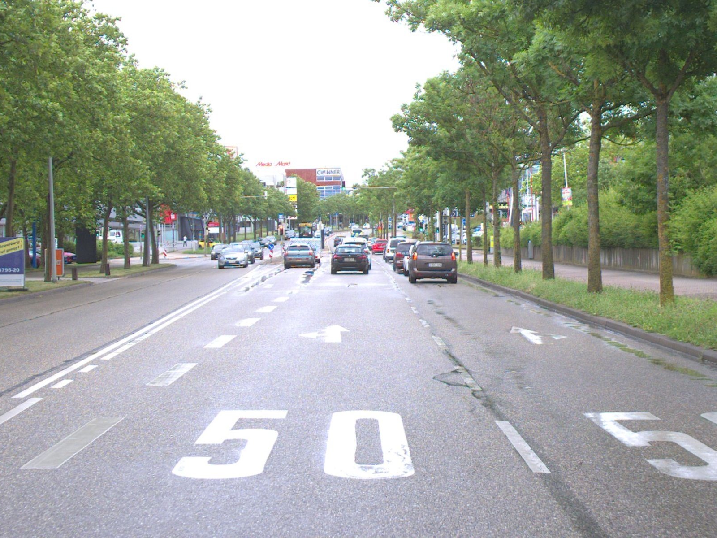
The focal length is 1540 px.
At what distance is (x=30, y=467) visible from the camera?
10.4 metres

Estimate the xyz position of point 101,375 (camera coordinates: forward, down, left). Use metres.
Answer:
(17.39, 1.20, 2.91)

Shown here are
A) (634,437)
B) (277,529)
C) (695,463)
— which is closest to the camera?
(277,529)

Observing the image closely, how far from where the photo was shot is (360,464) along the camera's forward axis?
34.1 ft

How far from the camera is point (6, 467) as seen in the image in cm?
1031

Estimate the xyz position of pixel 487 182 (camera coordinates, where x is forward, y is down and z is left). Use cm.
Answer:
(7096, -397, -597)

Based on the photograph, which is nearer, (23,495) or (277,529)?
(277,529)

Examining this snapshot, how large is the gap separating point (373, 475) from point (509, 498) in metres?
1.09

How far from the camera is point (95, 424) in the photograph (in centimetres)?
1271

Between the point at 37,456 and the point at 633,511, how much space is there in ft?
14.5

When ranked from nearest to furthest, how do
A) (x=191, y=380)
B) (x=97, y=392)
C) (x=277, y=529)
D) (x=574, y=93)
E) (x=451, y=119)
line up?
(x=277, y=529)
(x=97, y=392)
(x=191, y=380)
(x=574, y=93)
(x=451, y=119)

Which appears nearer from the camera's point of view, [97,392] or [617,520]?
[617,520]

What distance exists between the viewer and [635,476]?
10.1 m

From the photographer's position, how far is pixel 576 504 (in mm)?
8946

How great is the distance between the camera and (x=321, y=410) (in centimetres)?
1372

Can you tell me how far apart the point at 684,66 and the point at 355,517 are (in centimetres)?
1977

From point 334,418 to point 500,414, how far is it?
1.53 m

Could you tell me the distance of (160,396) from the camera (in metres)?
14.9

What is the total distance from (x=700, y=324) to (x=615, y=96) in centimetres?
1297

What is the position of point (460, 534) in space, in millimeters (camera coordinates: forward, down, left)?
(7905, 1356, -526)

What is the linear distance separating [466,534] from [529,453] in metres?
3.39

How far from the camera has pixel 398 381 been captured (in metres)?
16.6

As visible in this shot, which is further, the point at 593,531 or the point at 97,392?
the point at 97,392
